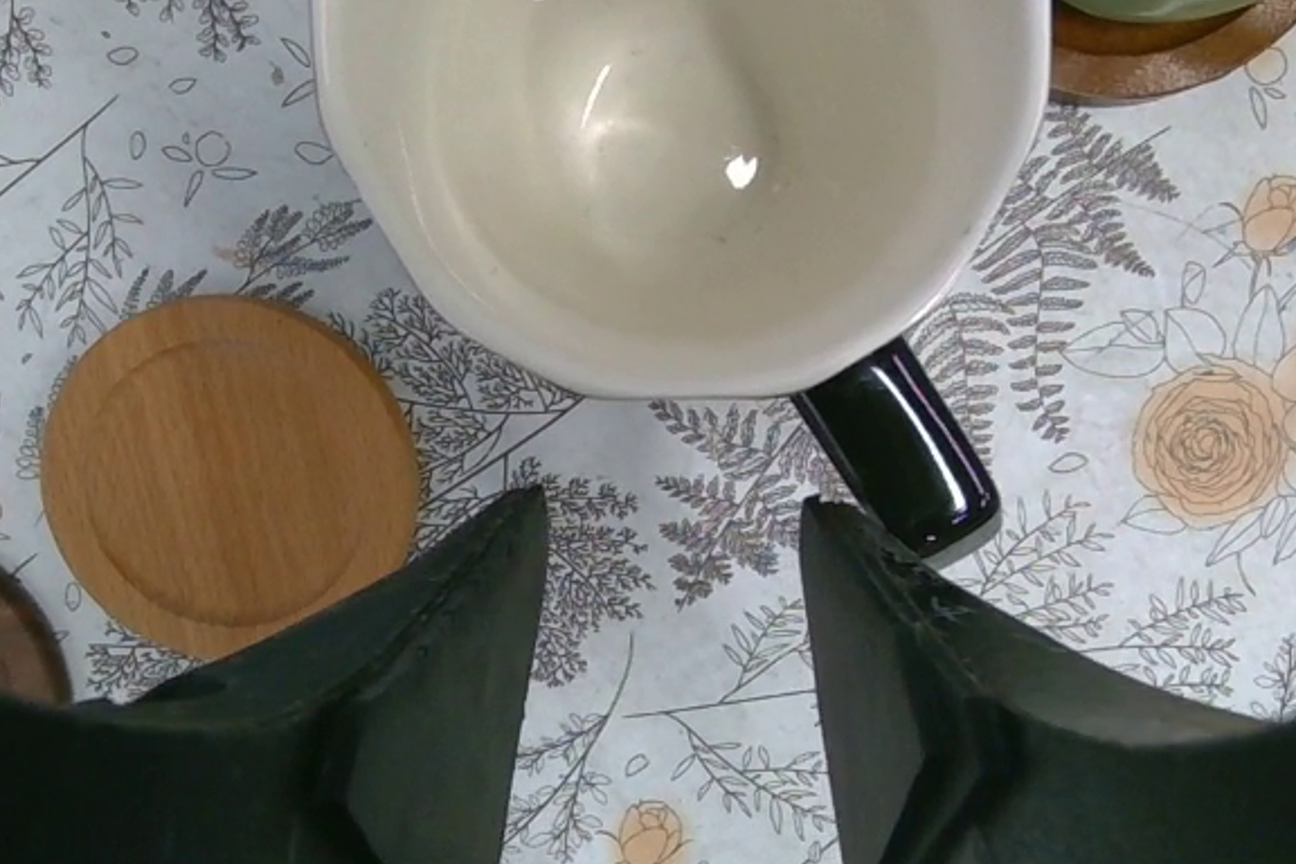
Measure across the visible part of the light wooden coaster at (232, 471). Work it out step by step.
Physical size ≈ 9.1 cm
Edges: (58, 547), (386, 383)
Size in the image = √((386 - 58)² + (547 - 383)²) = 367 px
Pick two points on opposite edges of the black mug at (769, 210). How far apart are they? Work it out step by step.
Physical size ≈ 7.0 cm
Edges: (370, 210), (995, 210)
Size in the image = 995 - 370 = 625 px
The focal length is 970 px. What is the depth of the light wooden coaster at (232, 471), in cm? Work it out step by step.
Distance = focal length · physical size / size in the image = 970 · 9.1 / 367 = 24.1 cm
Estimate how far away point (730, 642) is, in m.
0.245
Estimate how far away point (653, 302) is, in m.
0.119
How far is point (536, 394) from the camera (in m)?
0.237
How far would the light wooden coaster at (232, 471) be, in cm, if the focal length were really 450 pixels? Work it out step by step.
Distance = focal length · physical size / size in the image = 450 · 9.1 / 367 = 11.2 cm
